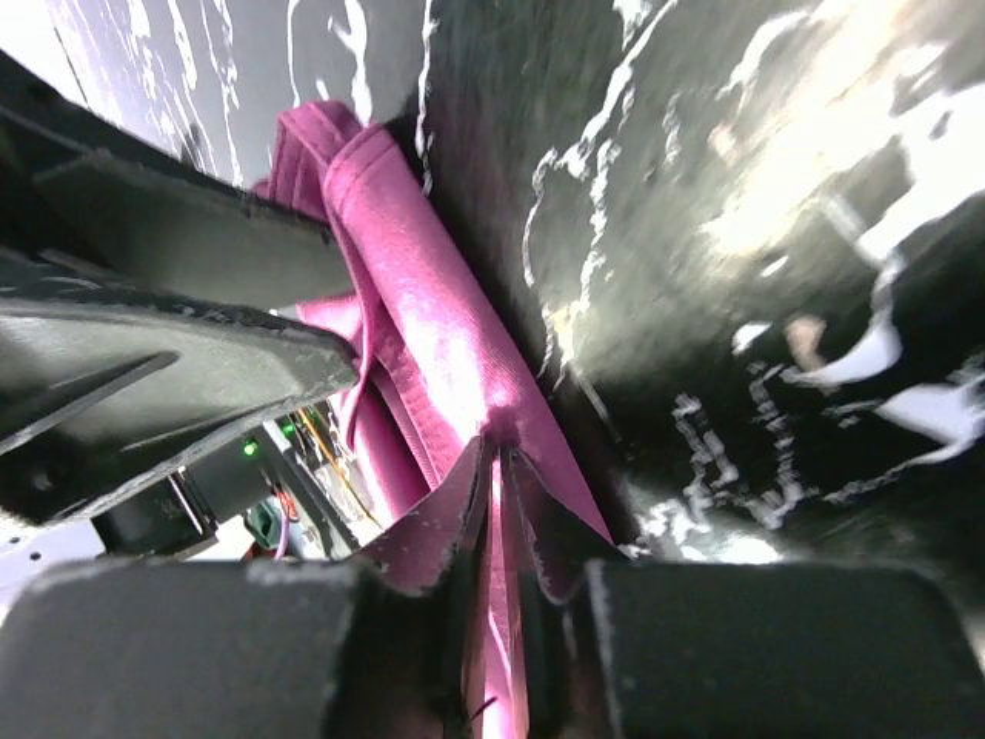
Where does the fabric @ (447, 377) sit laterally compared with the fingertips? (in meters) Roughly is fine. left: 0.01
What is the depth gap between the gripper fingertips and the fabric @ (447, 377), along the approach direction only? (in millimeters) 8
